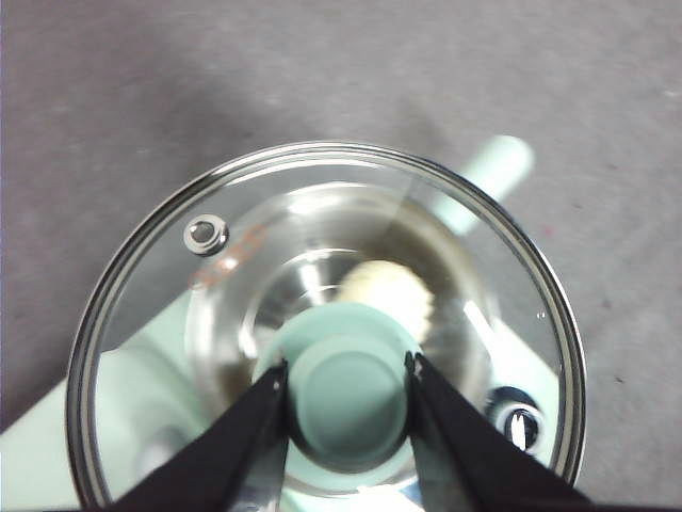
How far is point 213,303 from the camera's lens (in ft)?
0.574

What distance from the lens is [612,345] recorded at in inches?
15.84

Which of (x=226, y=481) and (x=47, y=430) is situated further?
(x=47, y=430)

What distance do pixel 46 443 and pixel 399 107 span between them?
0.361 metres

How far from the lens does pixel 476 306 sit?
184 mm

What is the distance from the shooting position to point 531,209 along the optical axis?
0.425 m

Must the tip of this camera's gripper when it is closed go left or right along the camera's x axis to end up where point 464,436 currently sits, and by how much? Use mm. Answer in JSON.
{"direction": "right", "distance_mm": 19}

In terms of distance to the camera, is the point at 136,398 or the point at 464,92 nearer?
the point at 136,398

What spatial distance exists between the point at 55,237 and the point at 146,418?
19.5 cm

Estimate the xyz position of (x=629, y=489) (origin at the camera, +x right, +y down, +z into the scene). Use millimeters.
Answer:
(217, 181, 376)

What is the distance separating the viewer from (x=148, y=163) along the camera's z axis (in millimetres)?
404

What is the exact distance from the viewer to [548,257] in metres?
0.416

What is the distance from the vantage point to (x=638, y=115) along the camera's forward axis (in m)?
0.456

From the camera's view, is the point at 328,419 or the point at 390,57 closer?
the point at 328,419

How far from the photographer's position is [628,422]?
388 millimetres

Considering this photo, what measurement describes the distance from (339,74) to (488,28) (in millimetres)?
154

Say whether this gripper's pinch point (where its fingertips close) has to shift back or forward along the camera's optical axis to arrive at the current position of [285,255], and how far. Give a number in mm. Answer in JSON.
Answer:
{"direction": "forward", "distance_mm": 59}

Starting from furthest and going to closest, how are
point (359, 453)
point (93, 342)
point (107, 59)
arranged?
point (107, 59)
point (93, 342)
point (359, 453)

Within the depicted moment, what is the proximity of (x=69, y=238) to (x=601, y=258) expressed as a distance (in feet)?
1.443

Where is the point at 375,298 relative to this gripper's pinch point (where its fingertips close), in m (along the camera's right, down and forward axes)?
(0.009, -0.014, 0.057)

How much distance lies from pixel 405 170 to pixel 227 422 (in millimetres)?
121

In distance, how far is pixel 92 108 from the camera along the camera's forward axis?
1.348 feet

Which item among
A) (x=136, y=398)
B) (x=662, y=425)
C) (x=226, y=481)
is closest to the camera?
(x=226, y=481)

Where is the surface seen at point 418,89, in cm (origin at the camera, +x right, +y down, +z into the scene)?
(6.3, -15.3, 44.3)

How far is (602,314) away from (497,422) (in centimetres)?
16.4

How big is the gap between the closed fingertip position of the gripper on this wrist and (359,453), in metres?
0.023

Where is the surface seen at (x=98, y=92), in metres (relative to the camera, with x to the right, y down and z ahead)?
(-0.213, -0.140, 0.415)
